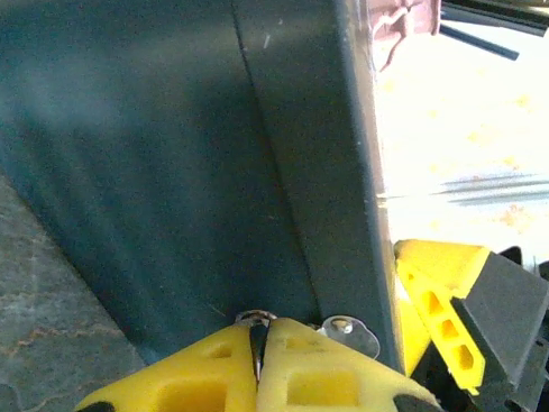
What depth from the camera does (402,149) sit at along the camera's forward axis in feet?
2.485

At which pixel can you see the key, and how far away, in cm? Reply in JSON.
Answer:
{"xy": [350, 331], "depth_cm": 10.2}

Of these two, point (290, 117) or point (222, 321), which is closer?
point (290, 117)

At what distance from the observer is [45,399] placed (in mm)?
97

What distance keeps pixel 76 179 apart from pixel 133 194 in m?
0.012

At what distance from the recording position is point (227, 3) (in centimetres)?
6.3

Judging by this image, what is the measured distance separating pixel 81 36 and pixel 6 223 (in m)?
0.045

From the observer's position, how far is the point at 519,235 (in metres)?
0.777

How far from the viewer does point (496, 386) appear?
0.170 m

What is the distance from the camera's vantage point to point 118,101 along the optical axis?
0.243ft

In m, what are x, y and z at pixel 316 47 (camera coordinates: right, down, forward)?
(0.006, -0.023, 0.063)

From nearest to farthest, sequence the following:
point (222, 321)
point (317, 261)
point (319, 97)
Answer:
point (319, 97), point (317, 261), point (222, 321)

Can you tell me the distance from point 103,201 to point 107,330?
0.046 metres

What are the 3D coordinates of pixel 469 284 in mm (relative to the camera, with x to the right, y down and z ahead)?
(77, 31, 179)

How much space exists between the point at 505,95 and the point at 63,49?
696mm

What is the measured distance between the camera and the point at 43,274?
0.325ft

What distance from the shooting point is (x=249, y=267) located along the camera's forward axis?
9.6 cm

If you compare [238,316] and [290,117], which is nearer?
[290,117]
